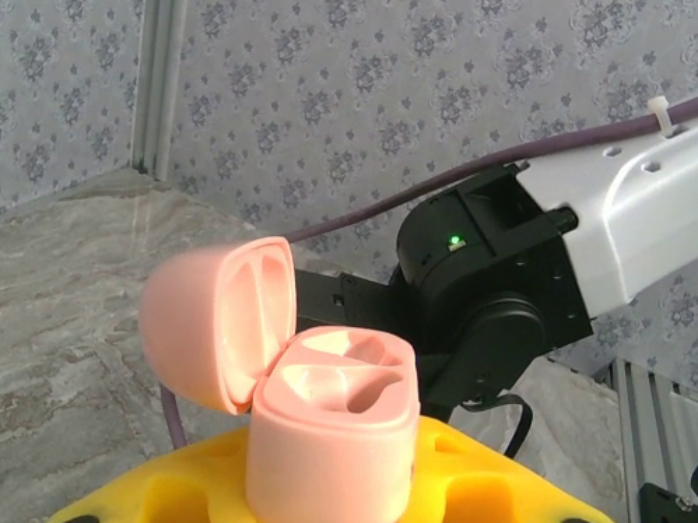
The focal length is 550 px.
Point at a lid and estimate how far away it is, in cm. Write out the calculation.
Position in the image: (216, 323)
Opposite edges: (209, 248), (236, 414)
Size in the image = sqrt((236 - 209)^2 + (414 - 248)^2) = 168 px
Physical size: about 1.9 cm
Depth = focal length * physical size / size in the image = 550 * 1.9 / 168 = 6.2 cm
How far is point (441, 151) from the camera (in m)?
0.67
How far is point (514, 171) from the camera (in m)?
0.21
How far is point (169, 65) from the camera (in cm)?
78.7
